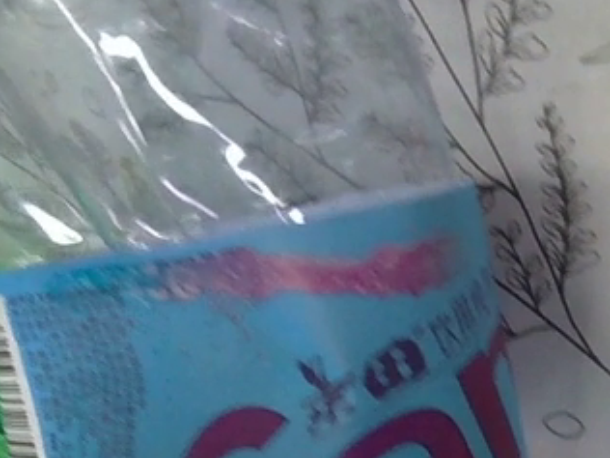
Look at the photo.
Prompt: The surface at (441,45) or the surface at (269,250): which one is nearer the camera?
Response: The surface at (269,250).

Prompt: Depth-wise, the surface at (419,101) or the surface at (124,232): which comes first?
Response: The surface at (419,101).

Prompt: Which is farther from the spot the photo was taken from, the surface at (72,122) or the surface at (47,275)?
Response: The surface at (72,122).

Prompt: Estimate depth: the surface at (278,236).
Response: 3.3 inches.

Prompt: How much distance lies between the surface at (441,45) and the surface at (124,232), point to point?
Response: 3.2 inches.

